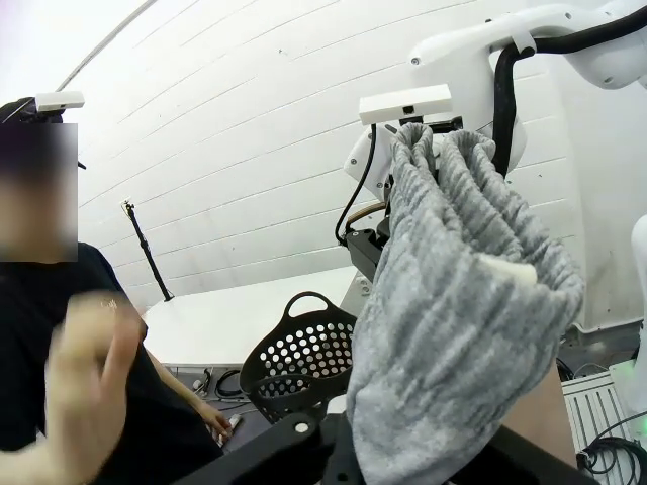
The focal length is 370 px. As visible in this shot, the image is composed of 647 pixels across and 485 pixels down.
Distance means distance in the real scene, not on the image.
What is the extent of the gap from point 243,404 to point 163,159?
151.9cm

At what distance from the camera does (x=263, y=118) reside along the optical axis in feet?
4.478

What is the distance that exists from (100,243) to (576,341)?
273.5cm

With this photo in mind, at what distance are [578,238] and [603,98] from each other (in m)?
0.587

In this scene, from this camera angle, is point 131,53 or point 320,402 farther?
point 131,53

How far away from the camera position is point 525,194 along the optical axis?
1.286m

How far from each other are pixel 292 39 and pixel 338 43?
17.3 cm

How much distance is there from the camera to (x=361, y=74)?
1.196m

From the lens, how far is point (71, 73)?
5.084 feet

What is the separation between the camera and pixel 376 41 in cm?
113.1

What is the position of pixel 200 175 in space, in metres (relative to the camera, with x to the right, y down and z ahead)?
(-0.545, -0.326, 1.560)

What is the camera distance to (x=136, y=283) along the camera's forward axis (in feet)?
6.704

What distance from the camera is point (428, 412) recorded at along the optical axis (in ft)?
0.219

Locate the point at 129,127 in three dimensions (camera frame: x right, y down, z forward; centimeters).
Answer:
(-95.5, -59.7, 157.8)

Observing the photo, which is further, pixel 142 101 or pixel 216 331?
pixel 142 101

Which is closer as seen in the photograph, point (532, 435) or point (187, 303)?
point (532, 435)

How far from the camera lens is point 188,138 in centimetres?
150.1

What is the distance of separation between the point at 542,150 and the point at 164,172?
1653 mm

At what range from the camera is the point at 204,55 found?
1310 mm

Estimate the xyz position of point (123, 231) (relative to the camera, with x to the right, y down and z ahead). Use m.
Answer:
(-1.138, -0.092, 1.890)

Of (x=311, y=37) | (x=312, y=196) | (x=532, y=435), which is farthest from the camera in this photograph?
(x=312, y=196)

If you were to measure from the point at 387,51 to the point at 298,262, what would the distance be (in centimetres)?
93.6

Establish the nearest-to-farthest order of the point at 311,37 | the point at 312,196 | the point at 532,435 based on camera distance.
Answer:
the point at 532,435
the point at 311,37
the point at 312,196
